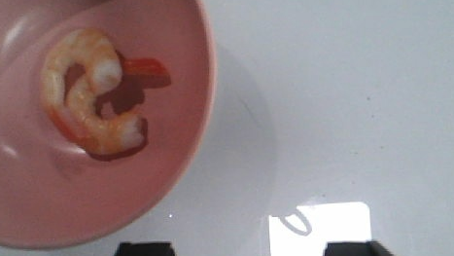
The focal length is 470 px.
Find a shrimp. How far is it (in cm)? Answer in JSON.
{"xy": [87, 48], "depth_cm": 21.5}
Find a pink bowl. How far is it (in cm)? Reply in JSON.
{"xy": [13, 185], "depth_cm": 20.5}
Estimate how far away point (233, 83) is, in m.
0.237
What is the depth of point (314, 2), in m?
0.238
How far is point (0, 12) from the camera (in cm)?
21.8
